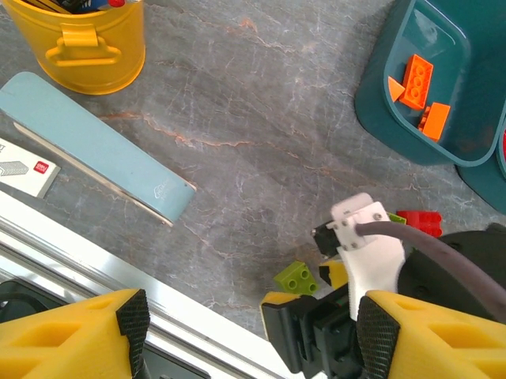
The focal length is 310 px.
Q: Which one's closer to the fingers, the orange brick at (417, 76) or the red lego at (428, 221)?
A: the red lego
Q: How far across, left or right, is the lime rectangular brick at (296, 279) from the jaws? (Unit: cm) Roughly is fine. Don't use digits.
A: four centimetres right
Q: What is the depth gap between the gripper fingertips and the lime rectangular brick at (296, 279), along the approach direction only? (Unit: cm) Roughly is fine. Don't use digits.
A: seventeen centimetres
